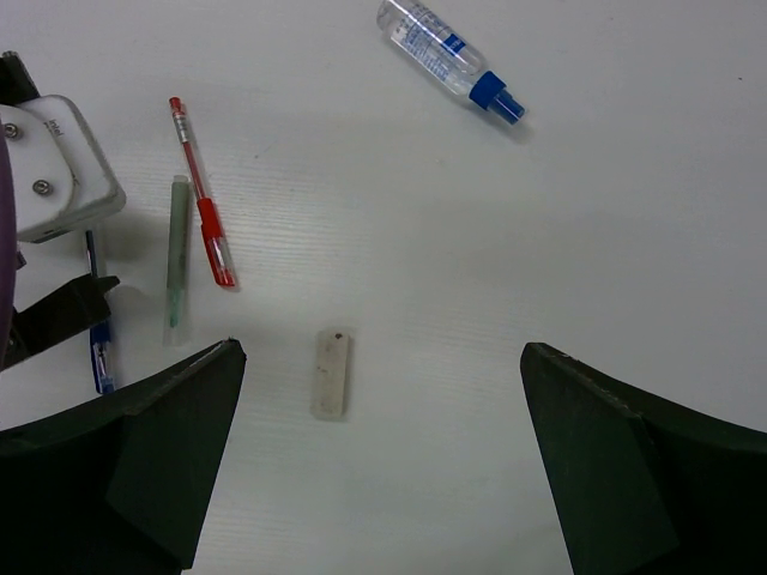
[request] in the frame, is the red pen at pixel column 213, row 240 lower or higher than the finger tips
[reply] Higher.
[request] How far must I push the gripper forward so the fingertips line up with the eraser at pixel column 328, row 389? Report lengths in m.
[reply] 0.065 m.
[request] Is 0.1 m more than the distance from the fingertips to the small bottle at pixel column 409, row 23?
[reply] No.
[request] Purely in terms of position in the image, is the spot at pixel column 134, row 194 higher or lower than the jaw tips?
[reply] Higher.
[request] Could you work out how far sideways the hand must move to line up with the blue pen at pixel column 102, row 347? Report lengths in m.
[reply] Left by 0.183 m.
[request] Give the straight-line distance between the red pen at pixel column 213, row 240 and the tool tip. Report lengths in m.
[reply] 0.210 m.
